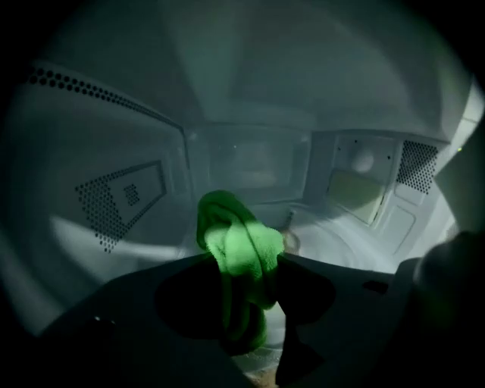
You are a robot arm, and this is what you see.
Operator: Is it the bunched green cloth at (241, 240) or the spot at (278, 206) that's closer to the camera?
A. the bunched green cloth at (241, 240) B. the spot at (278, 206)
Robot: A
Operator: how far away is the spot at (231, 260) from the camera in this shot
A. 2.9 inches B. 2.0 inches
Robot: A
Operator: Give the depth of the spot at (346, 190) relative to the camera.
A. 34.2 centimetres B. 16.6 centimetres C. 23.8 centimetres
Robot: B
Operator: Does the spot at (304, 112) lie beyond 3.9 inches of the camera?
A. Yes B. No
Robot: A
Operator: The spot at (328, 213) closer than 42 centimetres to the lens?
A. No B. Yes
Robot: B
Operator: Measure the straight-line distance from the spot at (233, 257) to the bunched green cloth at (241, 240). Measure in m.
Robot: 0.014 metres
